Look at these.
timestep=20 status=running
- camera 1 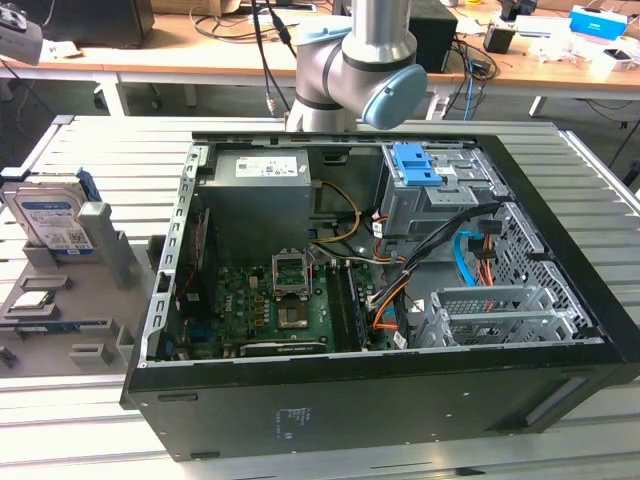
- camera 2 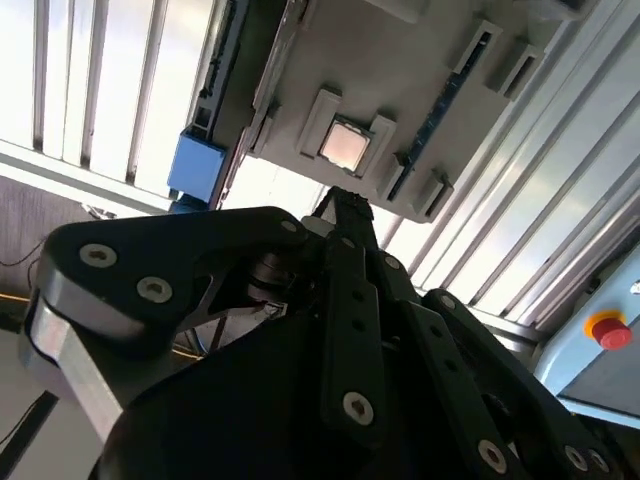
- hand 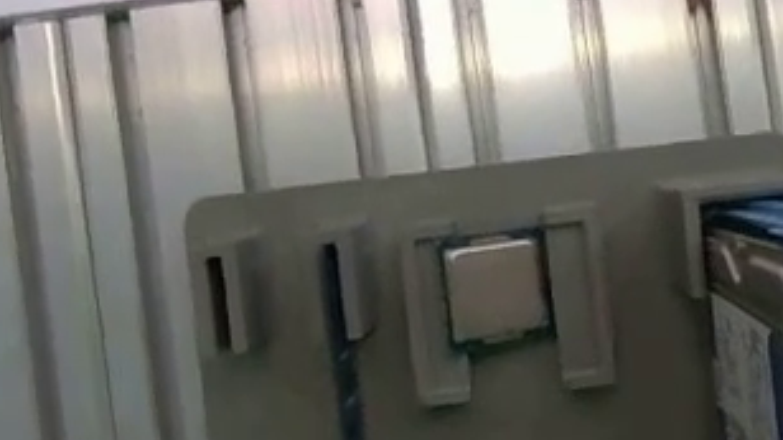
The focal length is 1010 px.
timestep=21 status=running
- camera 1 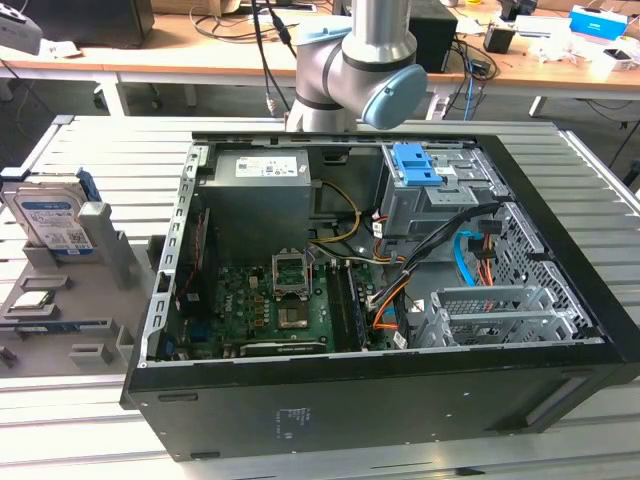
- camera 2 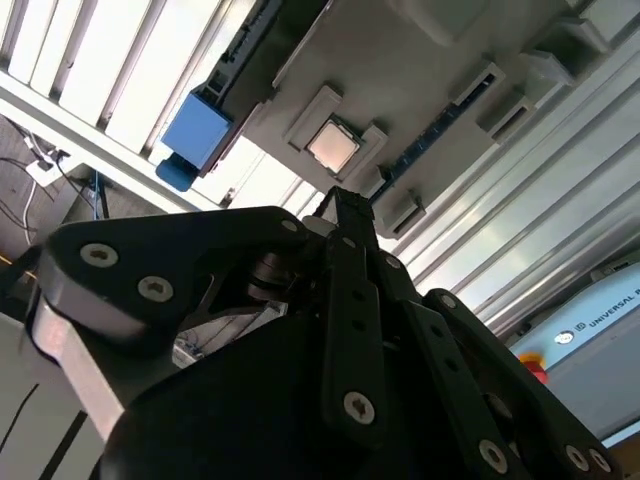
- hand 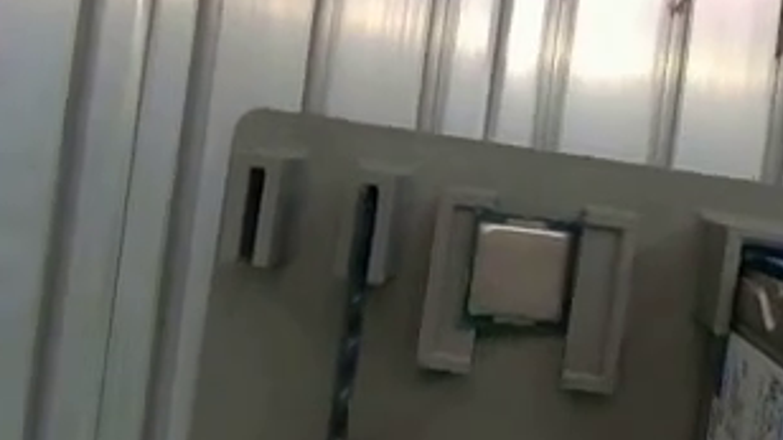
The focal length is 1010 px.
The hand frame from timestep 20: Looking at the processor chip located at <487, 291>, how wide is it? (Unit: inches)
1.3 inches

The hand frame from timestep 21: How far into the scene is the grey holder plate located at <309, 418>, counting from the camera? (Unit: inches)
13.2 inches

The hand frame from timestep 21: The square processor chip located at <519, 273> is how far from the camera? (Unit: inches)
12.9 inches

